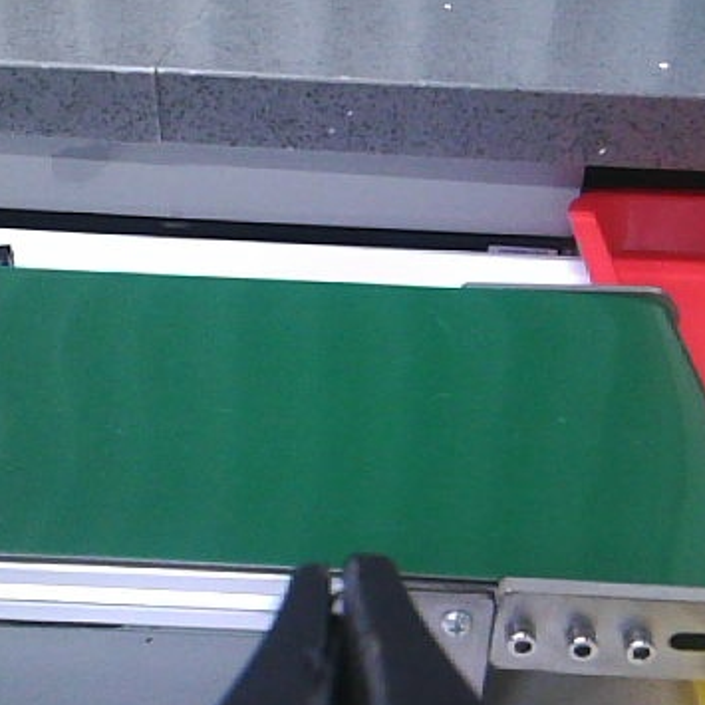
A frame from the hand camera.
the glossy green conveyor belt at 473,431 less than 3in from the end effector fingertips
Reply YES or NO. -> NO
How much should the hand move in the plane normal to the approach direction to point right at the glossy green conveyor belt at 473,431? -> right 1.4in, down 1.9in
